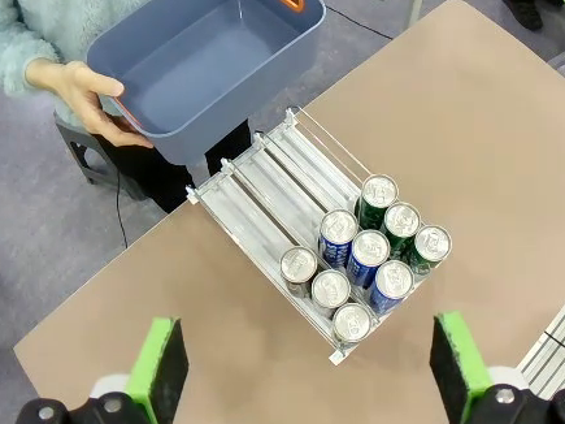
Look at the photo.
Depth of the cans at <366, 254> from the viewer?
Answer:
Around 61.5 centimeters.
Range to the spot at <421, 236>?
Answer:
Around 61.6 centimeters.
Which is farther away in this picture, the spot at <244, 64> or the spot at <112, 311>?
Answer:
The spot at <112, 311>.
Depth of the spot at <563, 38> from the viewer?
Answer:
Around 201.3 centimeters.
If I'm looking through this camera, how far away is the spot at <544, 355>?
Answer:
Around 79.9 centimeters.
